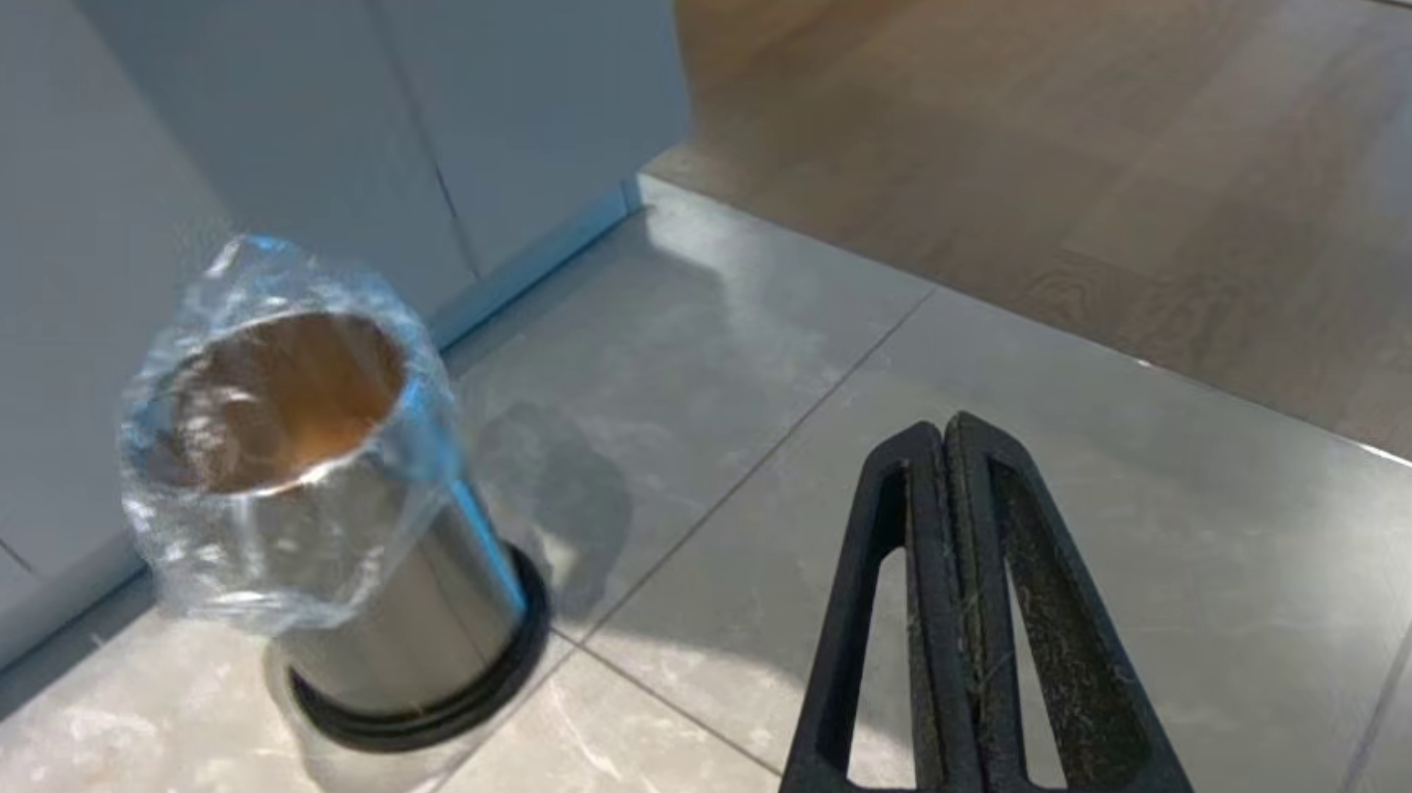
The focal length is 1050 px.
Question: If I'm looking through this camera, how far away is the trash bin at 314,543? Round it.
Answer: around 68 centimeters

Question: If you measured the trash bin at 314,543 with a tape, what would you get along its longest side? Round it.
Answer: around 37 centimeters

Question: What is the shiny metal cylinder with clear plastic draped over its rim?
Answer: It is a trash bin with a plastic liner.

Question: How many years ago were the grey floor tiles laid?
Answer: The photo can't tell us when the tiles were laid.

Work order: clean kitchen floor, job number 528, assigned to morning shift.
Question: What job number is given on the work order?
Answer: Job number 528

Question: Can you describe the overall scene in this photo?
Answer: A metal trash bin lined with a clear plastic bag stands on a grey tiled floor beside plain, bluish-grey panels. A wood-look floor begins beyond the tiles at the upper right. The black fingers of a gripper reach in from the bottom, and sunlight falls across parts of the tiles.

